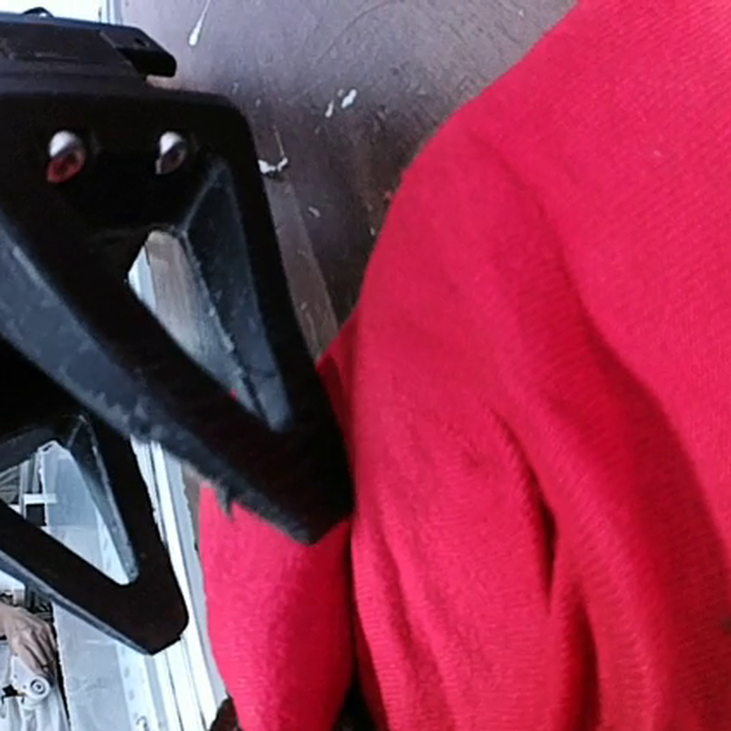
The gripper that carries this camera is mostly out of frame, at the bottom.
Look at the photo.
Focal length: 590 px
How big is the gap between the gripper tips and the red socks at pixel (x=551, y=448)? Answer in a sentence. The red socks at pixel (x=551, y=448) lie roughly 7 cm from the fingertips.
